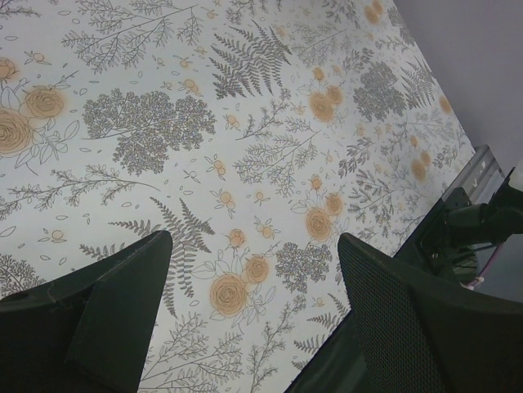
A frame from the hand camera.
Estimate depth: the floral cloth at (258, 130). [millimetres]
Answer: Roughly 385 millimeters.
For the floral cloth at (258, 130), what's the left/right correction for the gripper in millimetres?
Answer: Right: 4 millimeters.
